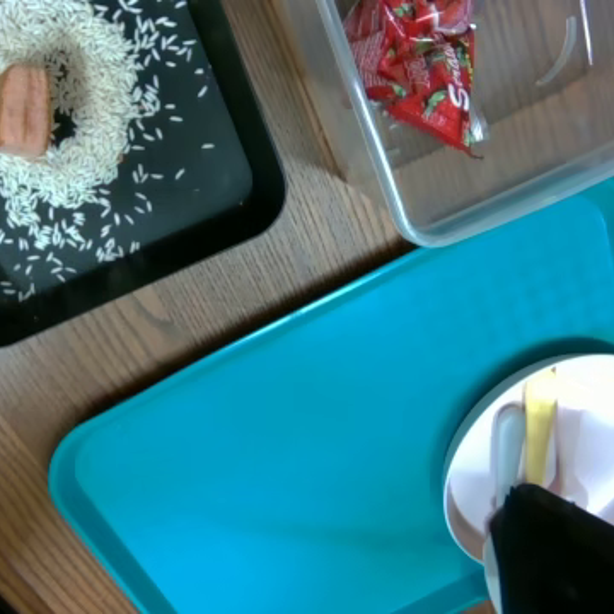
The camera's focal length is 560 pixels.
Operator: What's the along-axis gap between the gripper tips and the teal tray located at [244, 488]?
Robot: 220 mm
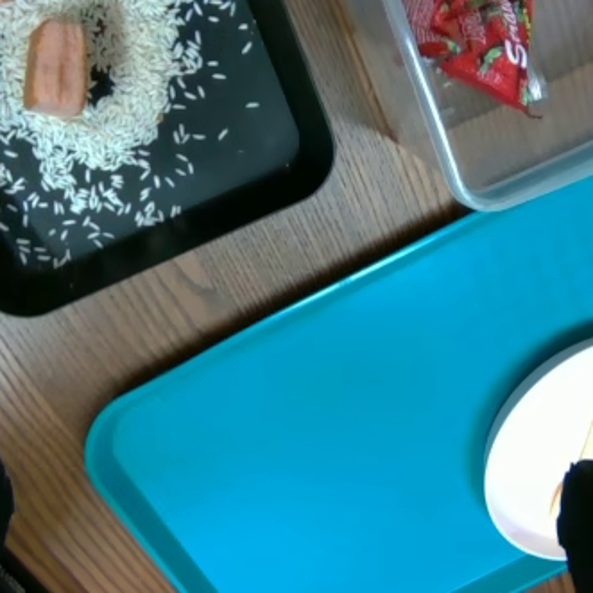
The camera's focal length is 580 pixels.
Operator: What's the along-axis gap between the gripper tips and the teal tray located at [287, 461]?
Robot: 220 mm
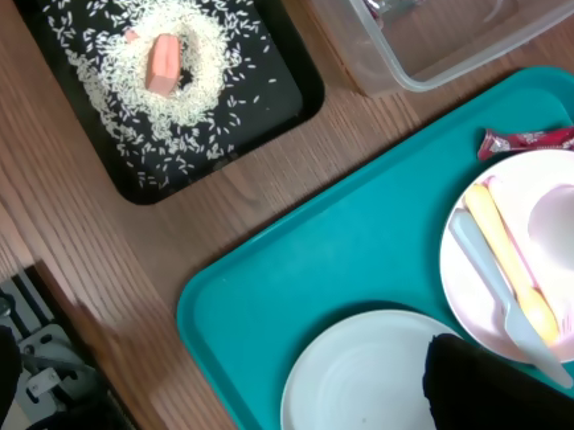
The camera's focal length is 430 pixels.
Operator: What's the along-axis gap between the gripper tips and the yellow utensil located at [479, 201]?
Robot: 260 mm
